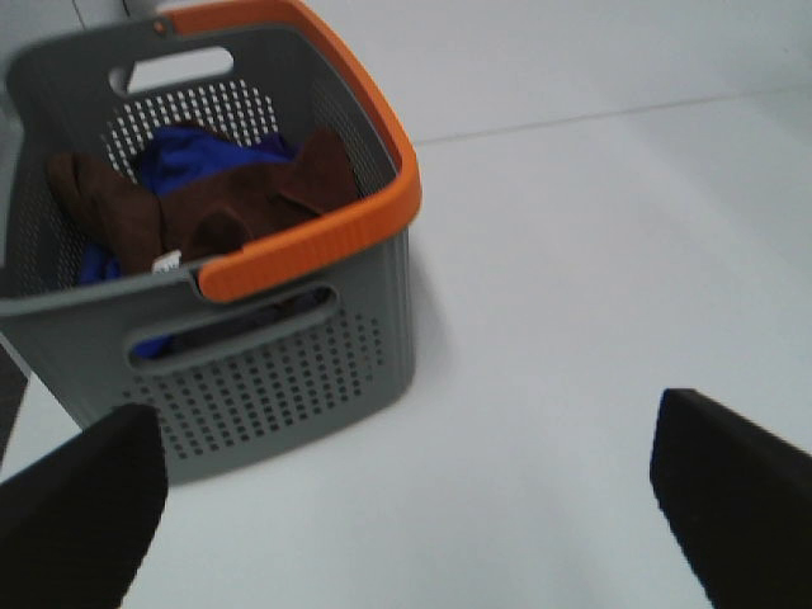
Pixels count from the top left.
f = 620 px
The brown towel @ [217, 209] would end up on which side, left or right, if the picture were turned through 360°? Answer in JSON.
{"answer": "left"}

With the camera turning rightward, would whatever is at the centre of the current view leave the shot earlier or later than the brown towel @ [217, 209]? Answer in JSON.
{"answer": "later"}

